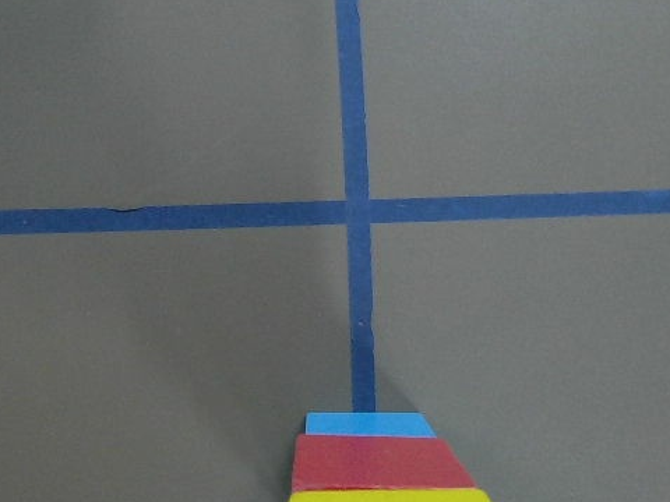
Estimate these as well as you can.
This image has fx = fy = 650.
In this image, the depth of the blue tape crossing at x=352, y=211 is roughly 27.2 centimetres.
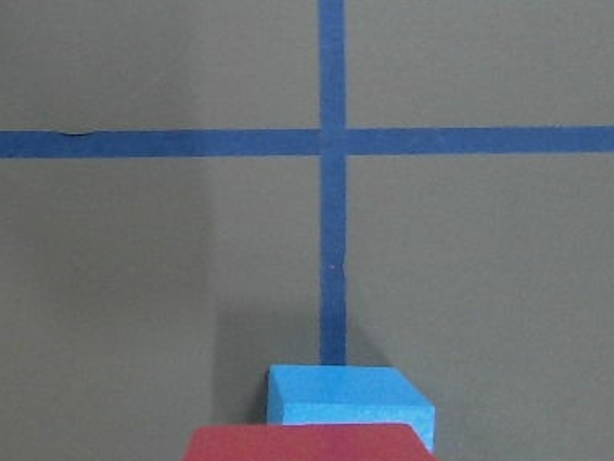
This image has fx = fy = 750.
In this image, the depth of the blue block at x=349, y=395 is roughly 25.4 centimetres.
